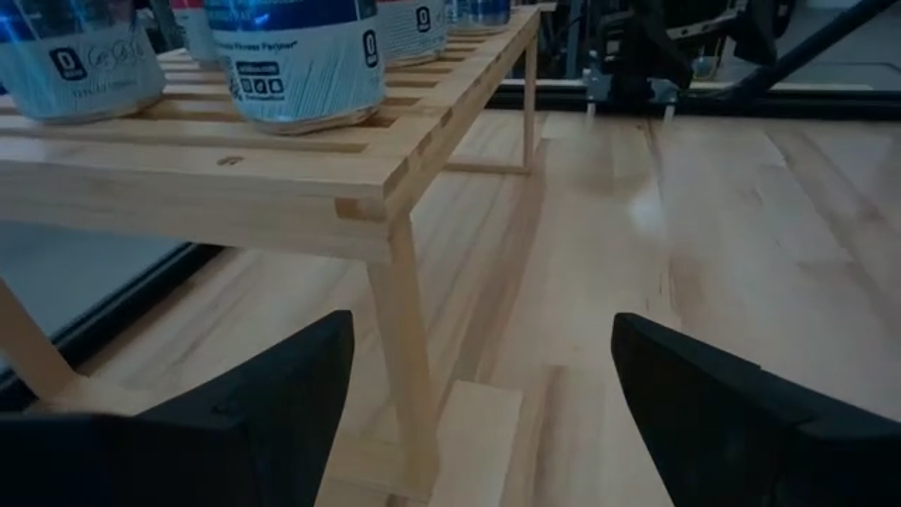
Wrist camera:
(1) how to center the jaws on the white can at (408,34)? left or right, up or down, how much
(in mm)
Solution: Left by 34 mm, up by 83 mm
(2) How far in front of the tool tip does the white can at (408,34) sit along the tool axis, ignoring sideways offset in mm?
Solution: 160 mm
